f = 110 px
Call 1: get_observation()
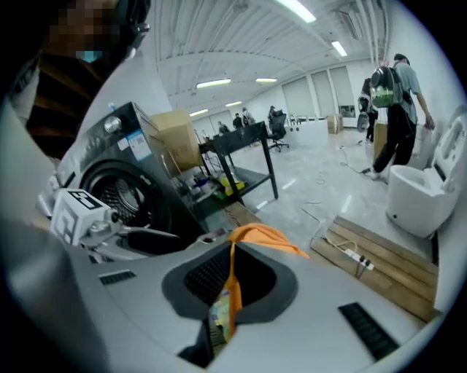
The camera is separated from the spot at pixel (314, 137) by 225 cm.
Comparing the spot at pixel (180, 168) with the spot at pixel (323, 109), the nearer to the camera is the spot at pixel (180, 168).
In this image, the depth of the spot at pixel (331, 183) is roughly 113 cm.
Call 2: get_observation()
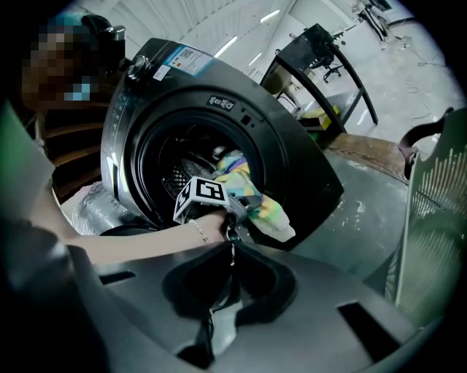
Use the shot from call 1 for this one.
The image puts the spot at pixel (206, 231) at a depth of 60 cm.
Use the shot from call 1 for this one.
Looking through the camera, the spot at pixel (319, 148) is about 212 cm away.
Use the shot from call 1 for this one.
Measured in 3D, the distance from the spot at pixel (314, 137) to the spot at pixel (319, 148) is 36 cm.
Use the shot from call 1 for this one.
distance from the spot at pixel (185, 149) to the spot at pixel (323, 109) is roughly 509 cm
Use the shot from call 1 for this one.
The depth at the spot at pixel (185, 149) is 97 cm.
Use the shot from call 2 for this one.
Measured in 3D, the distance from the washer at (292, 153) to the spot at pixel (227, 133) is 16 cm.
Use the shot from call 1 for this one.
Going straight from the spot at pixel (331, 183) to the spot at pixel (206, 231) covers 152 cm.
